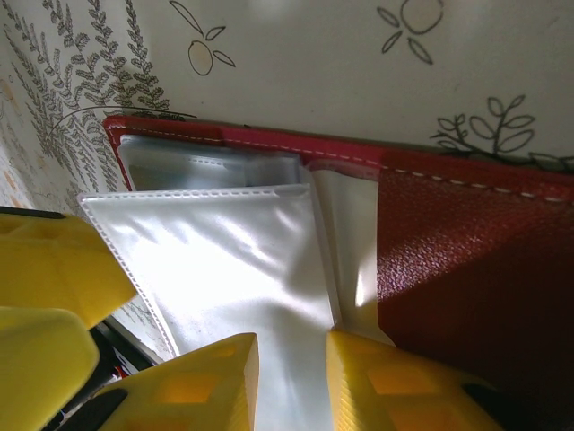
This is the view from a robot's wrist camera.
Judging by eye, the sleeve at pixel (223, 260) is 97mm from the camera.
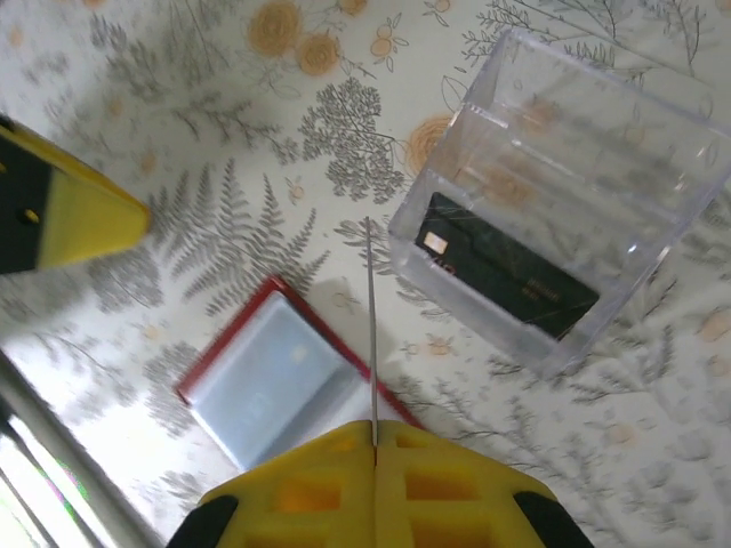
Judging by eye, the surface at (187, 335) is 299mm from the camera.
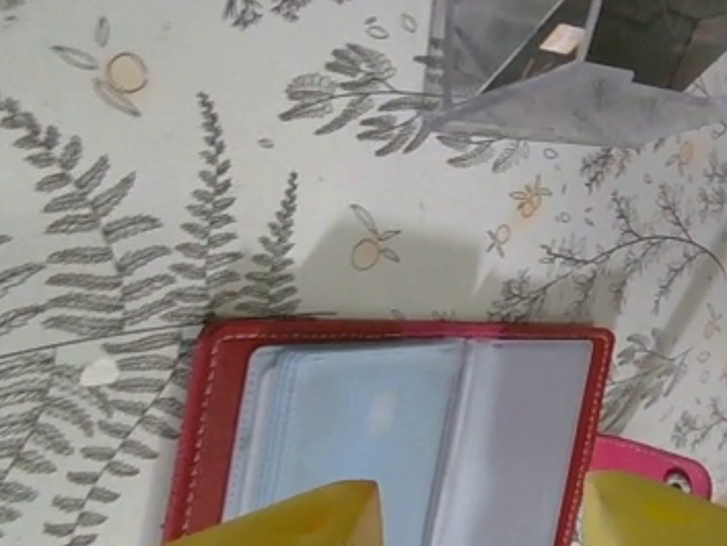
Judging by eye, the surface at (557, 312) is 262mm from the camera.
